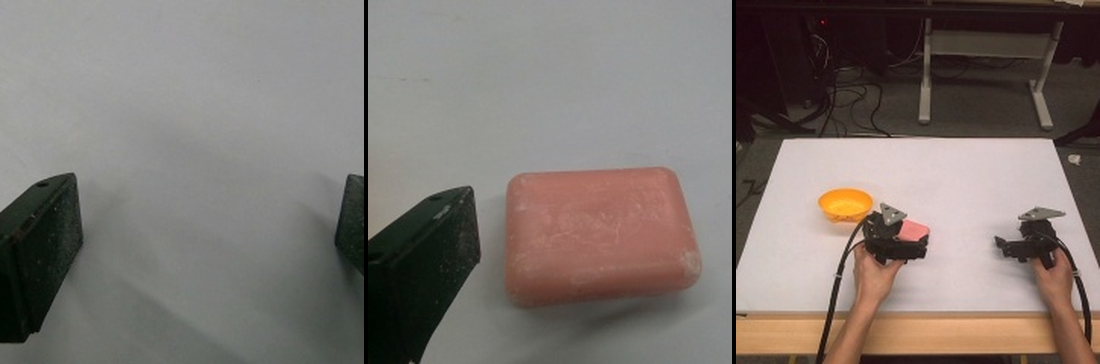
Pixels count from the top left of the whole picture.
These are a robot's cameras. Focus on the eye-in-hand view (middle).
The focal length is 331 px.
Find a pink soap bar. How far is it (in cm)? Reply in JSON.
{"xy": [600, 232], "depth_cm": 12.7}
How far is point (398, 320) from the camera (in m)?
0.062
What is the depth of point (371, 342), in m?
0.062
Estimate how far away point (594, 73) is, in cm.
22.5
